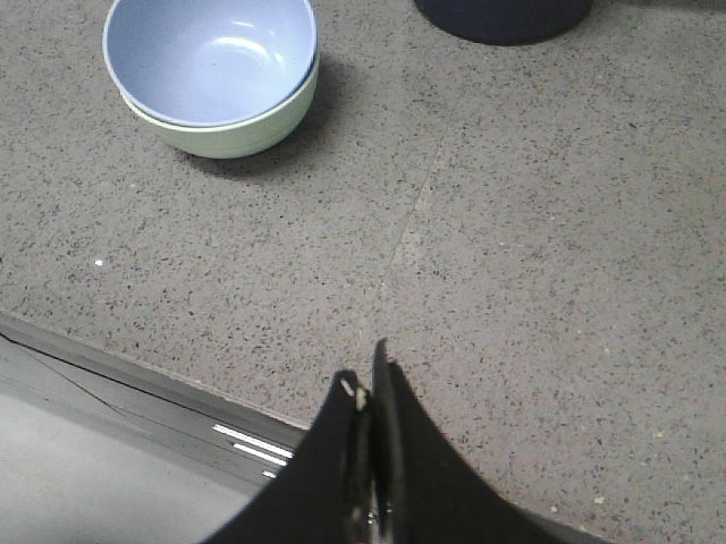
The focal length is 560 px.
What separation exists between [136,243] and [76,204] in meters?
0.058

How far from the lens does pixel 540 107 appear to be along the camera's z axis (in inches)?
16.09

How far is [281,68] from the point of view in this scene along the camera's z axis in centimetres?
41.1

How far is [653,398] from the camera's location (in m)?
0.297

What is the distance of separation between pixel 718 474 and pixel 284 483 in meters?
0.285

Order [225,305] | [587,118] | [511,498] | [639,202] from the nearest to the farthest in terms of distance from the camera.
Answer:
[511,498], [225,305], [639,202], [587,118]

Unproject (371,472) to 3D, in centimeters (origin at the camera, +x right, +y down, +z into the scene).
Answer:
(0.2, 3.7, 9.8)

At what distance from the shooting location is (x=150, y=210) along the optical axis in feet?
1.237

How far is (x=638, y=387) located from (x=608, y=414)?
23 mm

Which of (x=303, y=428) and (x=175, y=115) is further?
(x=175, y=115)

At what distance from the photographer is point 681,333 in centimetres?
31.4

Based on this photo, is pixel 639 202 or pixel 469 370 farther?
pixel 639 202

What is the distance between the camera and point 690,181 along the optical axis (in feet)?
1.205

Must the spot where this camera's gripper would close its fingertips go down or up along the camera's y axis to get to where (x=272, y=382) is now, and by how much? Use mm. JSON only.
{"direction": "down", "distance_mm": 37}

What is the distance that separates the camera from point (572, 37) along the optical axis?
0.445 m

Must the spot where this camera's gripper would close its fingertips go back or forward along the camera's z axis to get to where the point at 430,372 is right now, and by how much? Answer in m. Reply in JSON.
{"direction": "forward", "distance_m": 0.193}

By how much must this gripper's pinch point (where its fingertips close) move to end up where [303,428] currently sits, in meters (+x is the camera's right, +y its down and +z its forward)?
(-0.033, 0.058, 0.180)

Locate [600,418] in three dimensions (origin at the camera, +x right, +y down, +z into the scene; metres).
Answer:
(0.125, 0.083, 0.292)

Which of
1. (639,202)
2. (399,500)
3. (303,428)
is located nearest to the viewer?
(399,500)

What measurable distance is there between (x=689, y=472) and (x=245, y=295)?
0.254 meters

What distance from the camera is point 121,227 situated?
1.217ft

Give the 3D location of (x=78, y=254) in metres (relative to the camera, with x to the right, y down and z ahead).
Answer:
(-0.180, -0.003, 0.361)

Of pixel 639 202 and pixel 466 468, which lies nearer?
pixel 466 468

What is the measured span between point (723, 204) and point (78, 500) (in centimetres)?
99.2

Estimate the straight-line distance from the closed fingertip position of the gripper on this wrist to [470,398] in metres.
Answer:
0.198

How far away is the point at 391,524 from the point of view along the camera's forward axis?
0.246 feet

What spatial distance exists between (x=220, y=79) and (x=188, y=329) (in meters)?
0.190
